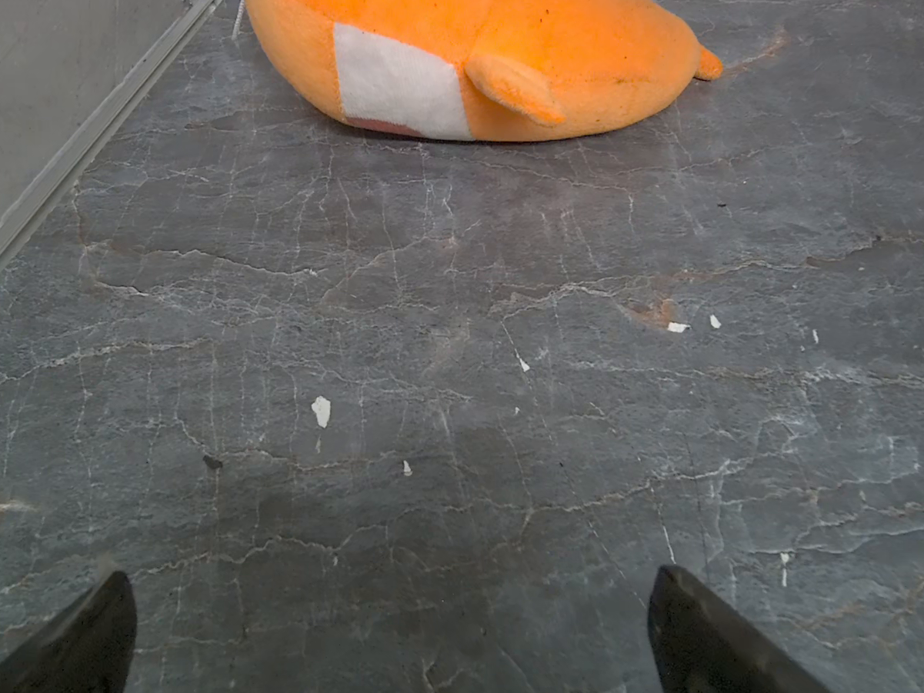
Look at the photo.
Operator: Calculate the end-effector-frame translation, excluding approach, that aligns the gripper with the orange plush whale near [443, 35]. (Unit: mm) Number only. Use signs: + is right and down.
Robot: [+19, -88]
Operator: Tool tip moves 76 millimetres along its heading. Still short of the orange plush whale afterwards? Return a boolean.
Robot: true
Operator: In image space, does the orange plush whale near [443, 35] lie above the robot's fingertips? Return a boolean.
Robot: true
